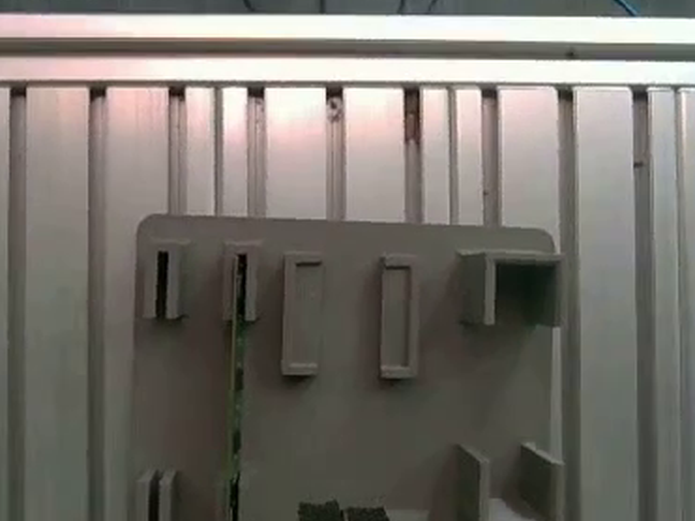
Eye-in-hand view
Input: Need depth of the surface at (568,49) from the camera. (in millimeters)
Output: Approximately 393 mm.
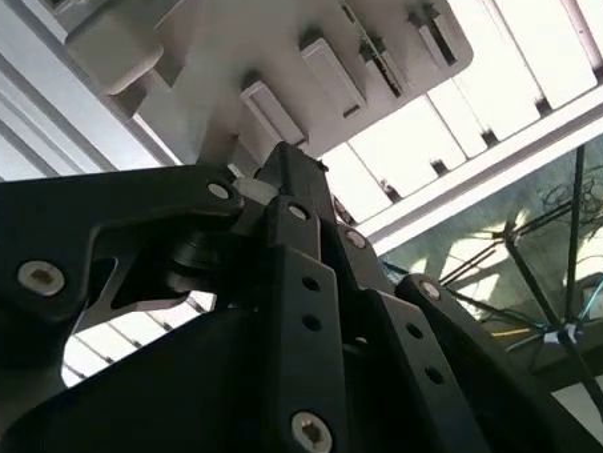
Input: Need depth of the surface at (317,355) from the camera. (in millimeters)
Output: Approximately 81 mm.
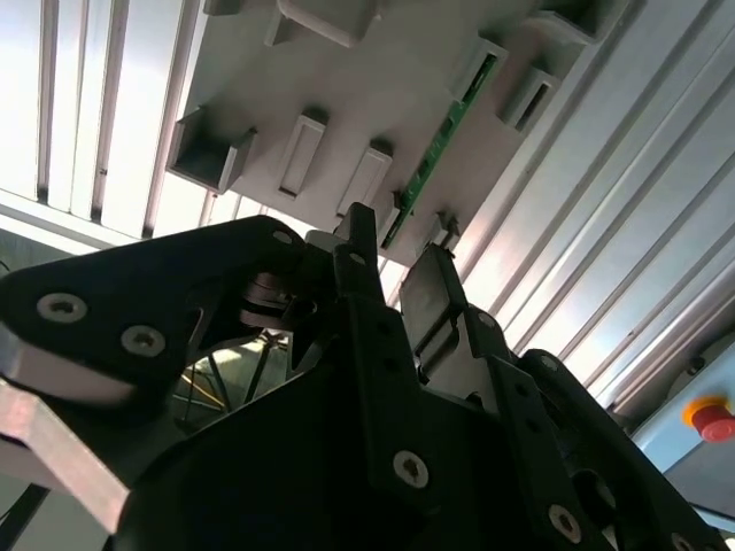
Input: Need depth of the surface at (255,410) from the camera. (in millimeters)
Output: Approximately 72 mm.
